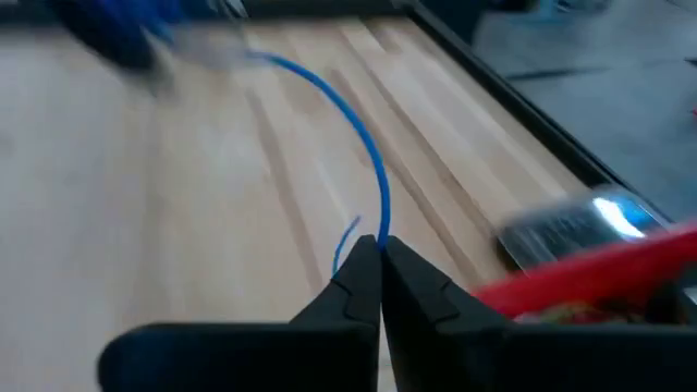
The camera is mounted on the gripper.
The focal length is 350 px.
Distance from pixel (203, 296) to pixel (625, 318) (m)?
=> Approximately 0.288 m.
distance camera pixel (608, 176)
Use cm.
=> Approximately 36.2 cm.
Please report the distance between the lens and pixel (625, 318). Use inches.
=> Approximately 9.2 in.
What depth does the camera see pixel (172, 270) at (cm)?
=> Approximately 25.4 cm.
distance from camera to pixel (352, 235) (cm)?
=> Approximately 29.5 cm.
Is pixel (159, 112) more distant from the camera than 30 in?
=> No.
